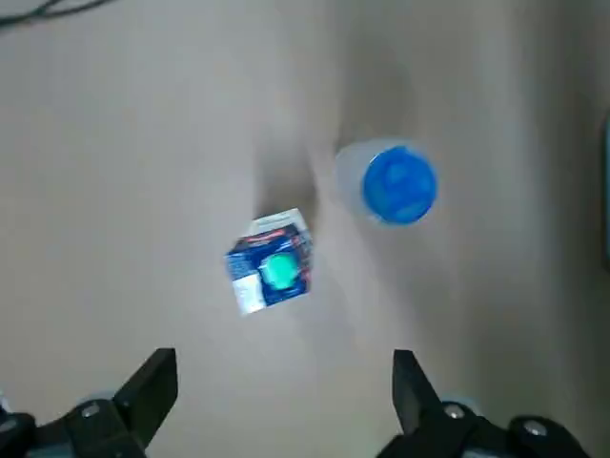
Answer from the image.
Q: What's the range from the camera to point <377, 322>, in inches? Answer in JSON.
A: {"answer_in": 24.0}
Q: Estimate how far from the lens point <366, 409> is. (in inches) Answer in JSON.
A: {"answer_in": 25.5}
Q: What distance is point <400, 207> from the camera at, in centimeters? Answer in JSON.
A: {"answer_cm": 31.5}
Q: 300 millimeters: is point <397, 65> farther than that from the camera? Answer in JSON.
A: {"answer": true}
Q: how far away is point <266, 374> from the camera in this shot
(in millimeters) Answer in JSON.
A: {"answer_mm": 631}
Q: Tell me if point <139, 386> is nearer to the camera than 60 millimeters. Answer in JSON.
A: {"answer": false}
